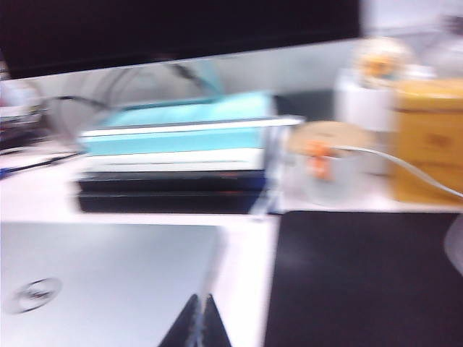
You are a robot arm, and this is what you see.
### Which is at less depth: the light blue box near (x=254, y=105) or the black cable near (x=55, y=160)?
The light blue box.

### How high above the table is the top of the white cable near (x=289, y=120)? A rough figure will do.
Approximately 10 cm.

